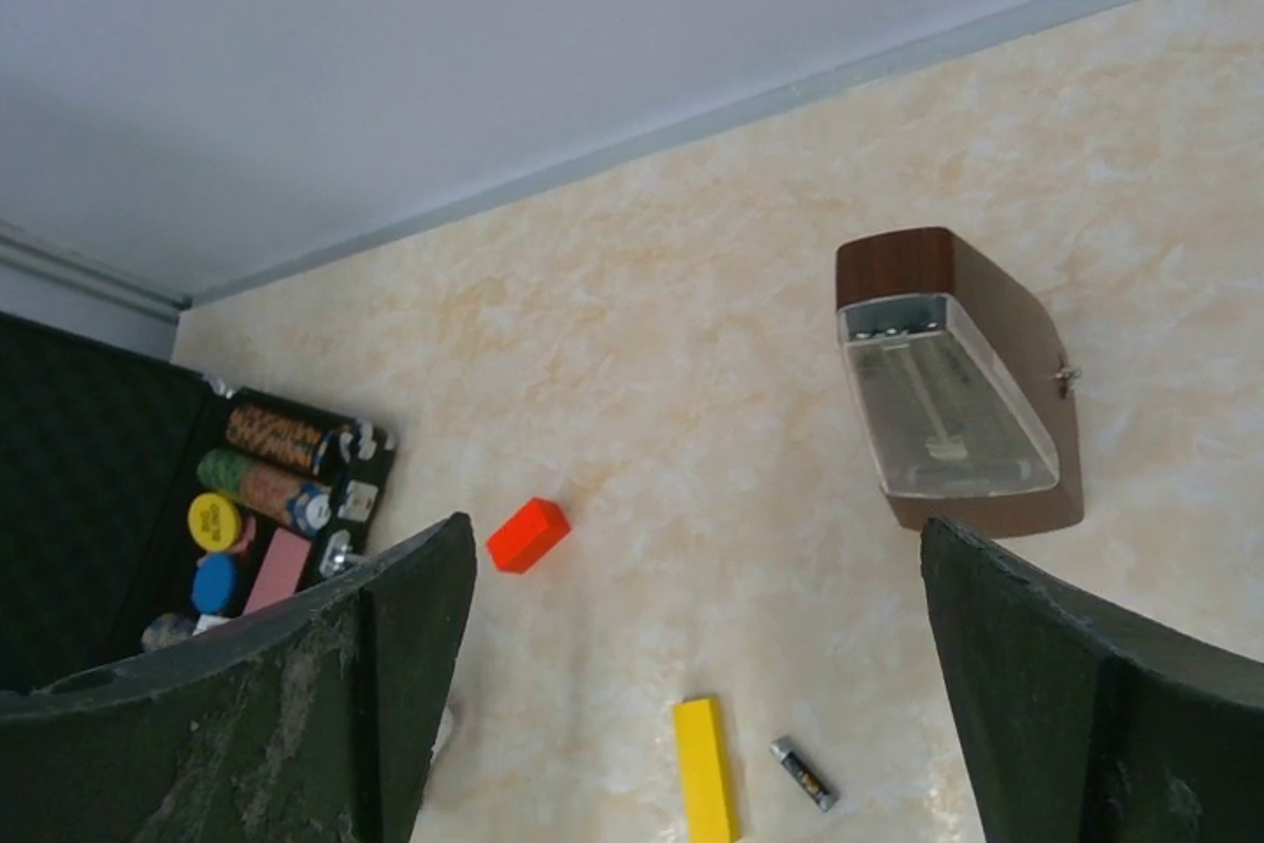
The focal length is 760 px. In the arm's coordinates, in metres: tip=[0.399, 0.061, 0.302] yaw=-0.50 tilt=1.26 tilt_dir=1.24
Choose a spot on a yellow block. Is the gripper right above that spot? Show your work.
Yellow block: pixel (697, 712)
Spot straight below the gripper: (954, 640)
Error right in the picture ≈ -0.144 m
Error up in the picture ≈ -0.034 m
Picture right, in the arm's axes = (cos(yaw), sin(yaw)) = (cos(-0.50), sin(-0.50)) = (0.878, -0.479)
Picture up, in the arm's axes = (-sin(yaw), cos(yaw)) = (0.479, 0.878)
Move = error right × picture right + error up × picture up = -0.144 × (0.878, -0.479) + (-0.034) × (0.479, 0.878) = (-0.143, 0.039) m
Target = tip + move = (0.399, 0.061) + (-0.143, 0.039) = (0.256, 0.100) m
Distance to move = √((-0.143)² + 0.039²) = 0.148 m
Lined up (within 0.02 m)? 0.148 ≥ 0.02, so no
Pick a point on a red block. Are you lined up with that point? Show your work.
Red block: pixel (538, 527)
Spot straight below the gripper: (954, 640)
Error right in the picture ≈ -0.253 m
Error up in the picture ≈ 0.078 m
Picture right, in the arm's axes = (cos(yaw), sin(yaw)) = (cos(-0.50), sin(-0.50)) = (0.878, -0.479)
Picture up, in the arm's axes = (-sin(yaw), cos(yaw)) = (0.479, 0.878)
Move = error right × picture right + error up × picture up = -0.253 × (0.878, -0.479) + 0.078 × (0.479, 0.878) = (-0.185, 0.190) m
Target = tip + move = (0.399, 0.061) + (-0.185, 0.190) = (0.214, 0.251) m
Distance to move = √((-0.185)² + 0.190²) = 0.265 m
Lined up (within 0.02 m)? 0.265 ≥ 0.02, so no
